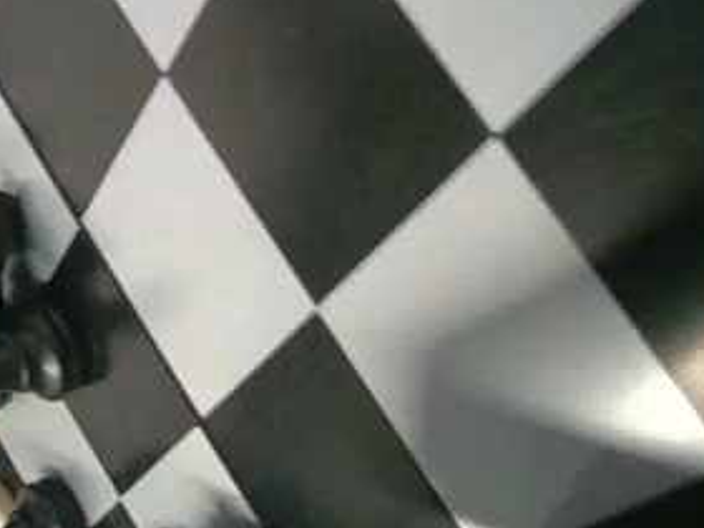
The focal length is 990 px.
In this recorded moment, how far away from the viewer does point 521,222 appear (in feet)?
0.268

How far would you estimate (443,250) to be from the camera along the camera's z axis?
89mm

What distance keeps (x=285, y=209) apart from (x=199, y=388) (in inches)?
1.31

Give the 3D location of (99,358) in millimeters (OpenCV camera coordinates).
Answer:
(-36, 14, 141)

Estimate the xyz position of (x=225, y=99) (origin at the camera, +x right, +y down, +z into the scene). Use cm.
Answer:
(-1.3, -1.7, 10.3)

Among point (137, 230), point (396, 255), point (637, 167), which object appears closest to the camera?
point (637, 167)

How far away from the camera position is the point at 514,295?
85mm

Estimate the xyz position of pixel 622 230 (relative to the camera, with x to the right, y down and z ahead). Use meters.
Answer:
(0.021, -0.003, 0.075)

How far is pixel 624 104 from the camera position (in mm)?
72

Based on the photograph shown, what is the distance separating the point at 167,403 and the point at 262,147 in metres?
0.046

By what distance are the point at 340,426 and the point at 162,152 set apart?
38mm

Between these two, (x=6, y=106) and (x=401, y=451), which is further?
(x=6, y=106)

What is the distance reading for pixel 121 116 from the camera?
11.8 cm

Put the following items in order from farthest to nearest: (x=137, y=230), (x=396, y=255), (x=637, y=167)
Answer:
1. (x=137, y=230)
2. (x=396, y=255)
3. (x=637, y=167)

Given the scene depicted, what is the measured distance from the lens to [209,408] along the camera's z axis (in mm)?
124

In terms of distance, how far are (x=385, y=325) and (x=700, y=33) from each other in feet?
0.139

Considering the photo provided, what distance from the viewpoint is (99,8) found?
4.49 inches

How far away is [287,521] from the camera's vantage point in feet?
0.394

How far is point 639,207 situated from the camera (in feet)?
0.242

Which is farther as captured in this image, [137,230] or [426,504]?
[137,230]

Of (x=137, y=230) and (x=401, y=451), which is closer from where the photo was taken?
(x=401, y=451)

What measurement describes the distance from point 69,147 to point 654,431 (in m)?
0.083
